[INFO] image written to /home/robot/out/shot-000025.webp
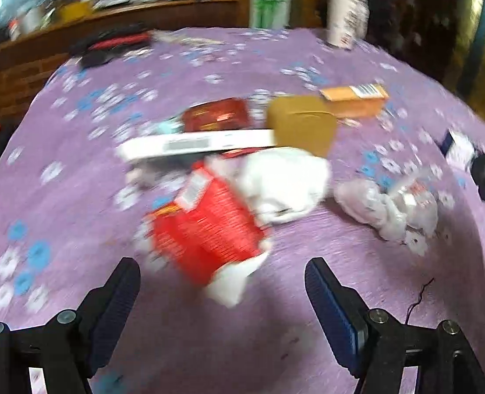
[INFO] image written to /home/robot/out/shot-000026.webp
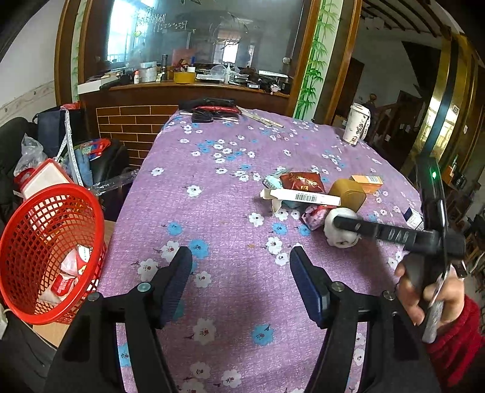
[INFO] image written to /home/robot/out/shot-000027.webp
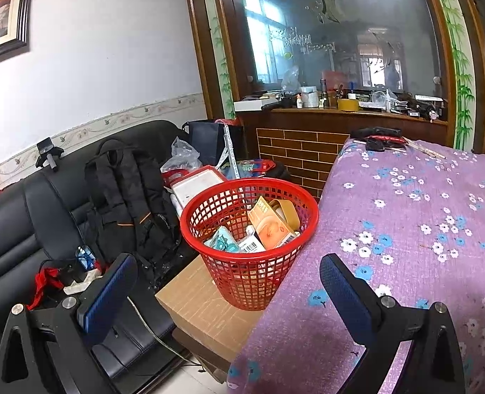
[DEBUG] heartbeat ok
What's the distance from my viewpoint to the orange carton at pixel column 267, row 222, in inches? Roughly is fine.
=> 13 in
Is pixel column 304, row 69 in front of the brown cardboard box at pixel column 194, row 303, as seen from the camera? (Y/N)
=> N
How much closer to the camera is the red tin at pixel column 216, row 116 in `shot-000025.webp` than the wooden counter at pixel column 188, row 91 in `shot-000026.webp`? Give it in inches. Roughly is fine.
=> 19 in
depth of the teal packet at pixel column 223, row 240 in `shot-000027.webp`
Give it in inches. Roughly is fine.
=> 13 in
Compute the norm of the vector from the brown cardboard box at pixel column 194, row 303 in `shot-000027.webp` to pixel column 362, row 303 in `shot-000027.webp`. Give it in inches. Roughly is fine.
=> 15 in
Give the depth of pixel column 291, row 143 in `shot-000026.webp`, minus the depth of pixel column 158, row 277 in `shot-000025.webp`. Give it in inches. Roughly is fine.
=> 13 in
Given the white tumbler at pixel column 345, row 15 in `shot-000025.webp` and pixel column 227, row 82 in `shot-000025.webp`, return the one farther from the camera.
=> The white tumbler at pixel column 345, row 15 in `shot-000025.webp`
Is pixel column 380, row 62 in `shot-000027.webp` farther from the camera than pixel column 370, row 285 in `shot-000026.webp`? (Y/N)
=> Y
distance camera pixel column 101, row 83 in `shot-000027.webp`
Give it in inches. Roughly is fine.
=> 38 in
